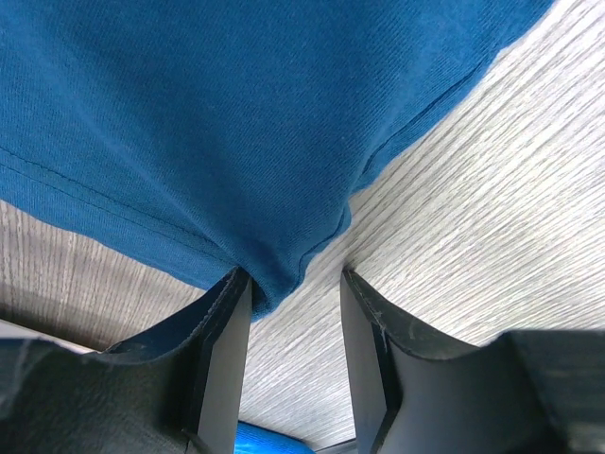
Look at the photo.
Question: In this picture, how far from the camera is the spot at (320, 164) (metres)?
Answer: 0.103 metres

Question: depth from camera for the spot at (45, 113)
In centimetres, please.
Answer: 10.5 centimetres

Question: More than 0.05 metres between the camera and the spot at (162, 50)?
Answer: Yep

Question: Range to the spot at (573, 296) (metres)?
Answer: 0.146 metres

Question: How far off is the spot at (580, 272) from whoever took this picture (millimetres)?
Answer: 135 millimetres

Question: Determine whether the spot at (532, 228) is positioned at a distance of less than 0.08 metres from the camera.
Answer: Nope

